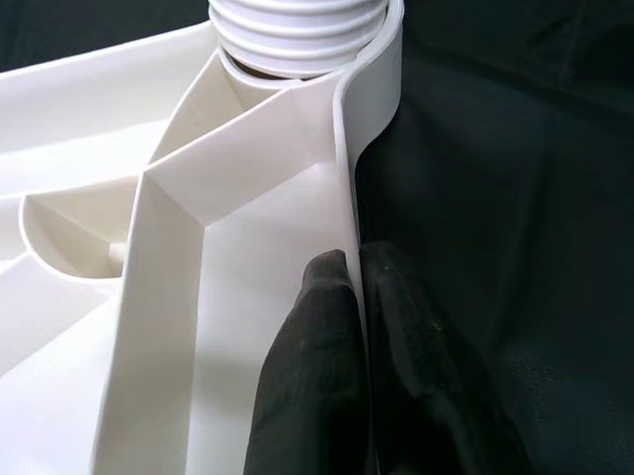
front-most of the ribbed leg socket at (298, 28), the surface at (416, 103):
ribbed leg socket at (298, 28)
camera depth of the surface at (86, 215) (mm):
140
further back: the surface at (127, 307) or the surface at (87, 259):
surface at (87, 259)
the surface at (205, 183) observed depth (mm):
132
